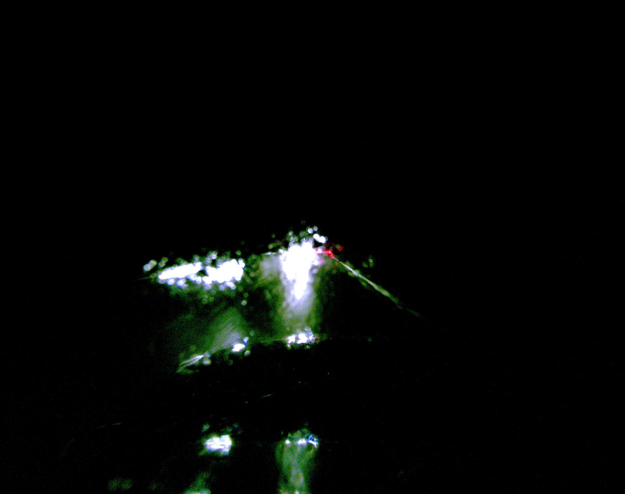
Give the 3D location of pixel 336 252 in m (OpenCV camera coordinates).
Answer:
(2.33, 0.79, 27.37)

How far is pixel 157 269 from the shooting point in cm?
984

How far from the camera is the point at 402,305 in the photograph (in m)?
5.99

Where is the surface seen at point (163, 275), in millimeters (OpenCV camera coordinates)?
(-6523, 1268, 9921)

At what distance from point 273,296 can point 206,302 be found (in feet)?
7.23

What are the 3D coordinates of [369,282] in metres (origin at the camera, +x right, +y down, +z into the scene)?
(2.22, 1.54, 9.93)

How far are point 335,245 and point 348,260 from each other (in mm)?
6456

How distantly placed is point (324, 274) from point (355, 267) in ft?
11.3

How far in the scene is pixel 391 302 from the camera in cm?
645

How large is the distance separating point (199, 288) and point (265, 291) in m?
2.18

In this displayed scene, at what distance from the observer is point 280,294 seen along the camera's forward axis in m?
7.51

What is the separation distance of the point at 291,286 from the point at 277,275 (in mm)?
3356

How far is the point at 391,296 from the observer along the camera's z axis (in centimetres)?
685

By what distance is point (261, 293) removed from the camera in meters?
7.77

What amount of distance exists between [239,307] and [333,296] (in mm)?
2775

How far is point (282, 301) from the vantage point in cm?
676

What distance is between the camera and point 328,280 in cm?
1078

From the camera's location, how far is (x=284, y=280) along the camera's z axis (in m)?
10.6
